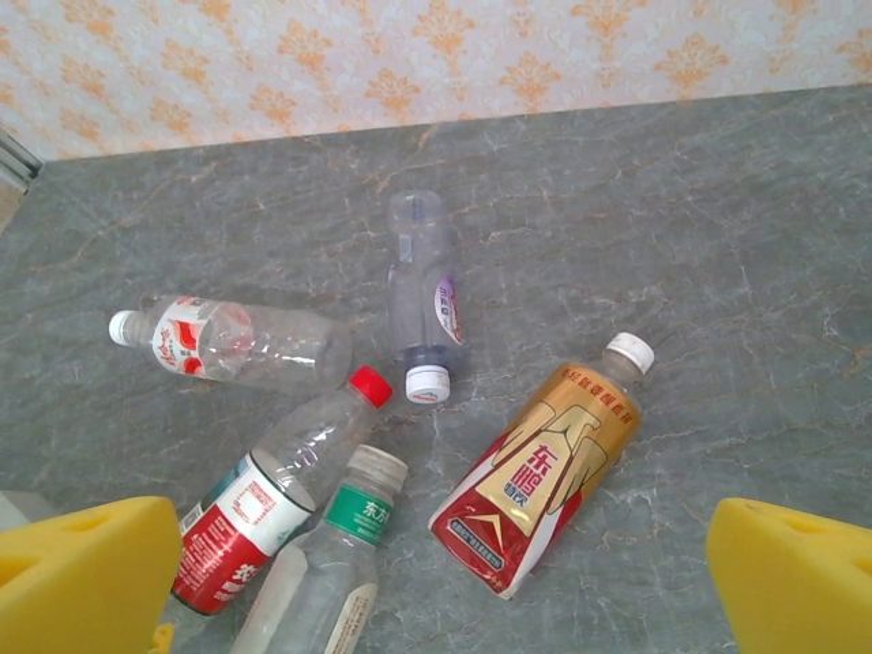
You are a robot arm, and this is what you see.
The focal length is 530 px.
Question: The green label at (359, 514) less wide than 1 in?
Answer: No

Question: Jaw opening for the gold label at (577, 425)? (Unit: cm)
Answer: My estimate is 6.1 cm.

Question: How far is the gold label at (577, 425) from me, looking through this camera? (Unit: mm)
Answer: Somewhere near 318 mm.

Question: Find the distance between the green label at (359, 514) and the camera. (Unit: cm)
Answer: 34.2 cm or so.

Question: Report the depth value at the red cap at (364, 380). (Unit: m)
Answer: About 0.389 m.

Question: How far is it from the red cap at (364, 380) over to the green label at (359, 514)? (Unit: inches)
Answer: It comes to 3.7 in.

